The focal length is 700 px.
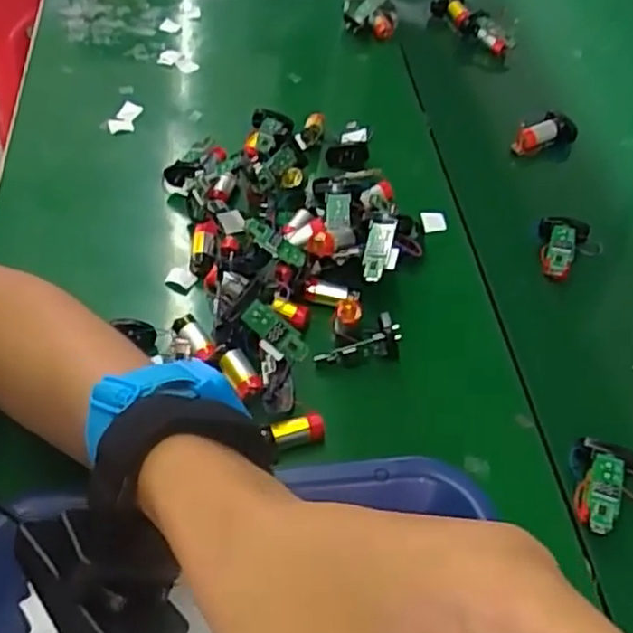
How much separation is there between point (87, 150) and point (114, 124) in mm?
31

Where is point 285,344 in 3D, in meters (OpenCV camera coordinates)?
(-0.018, 0.016, 0.393)

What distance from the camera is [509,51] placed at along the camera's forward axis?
66.4 centimetres

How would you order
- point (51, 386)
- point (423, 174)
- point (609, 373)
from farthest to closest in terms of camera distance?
point (609, 373) → point (423, 174) → point (51, 386)

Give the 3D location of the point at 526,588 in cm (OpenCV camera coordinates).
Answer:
(4.2, 5.4, 14.0)

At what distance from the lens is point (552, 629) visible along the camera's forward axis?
0.137 m

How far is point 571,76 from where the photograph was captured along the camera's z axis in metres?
0.675

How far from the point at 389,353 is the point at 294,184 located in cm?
14.6

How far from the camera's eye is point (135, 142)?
55.4 cm

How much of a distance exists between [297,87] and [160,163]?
161 millimetres

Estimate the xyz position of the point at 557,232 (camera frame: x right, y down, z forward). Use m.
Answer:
(0.169, -0.059, 0.495)

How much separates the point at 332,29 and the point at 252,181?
0.261m

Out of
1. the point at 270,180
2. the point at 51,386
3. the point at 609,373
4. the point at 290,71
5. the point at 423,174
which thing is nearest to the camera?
the point at 51,386

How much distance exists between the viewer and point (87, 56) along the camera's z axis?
0.627 m

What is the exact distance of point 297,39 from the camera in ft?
2.175

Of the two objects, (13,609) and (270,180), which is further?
(270,180)

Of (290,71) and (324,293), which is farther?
(290,71)

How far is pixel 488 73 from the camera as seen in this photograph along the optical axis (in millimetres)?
687

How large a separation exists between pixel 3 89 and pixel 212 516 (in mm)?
1540

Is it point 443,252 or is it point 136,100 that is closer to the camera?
point 443,252

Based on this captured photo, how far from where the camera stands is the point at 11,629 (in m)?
0.310

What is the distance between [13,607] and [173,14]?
56.2 centimetres

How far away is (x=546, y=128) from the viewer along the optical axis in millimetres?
568
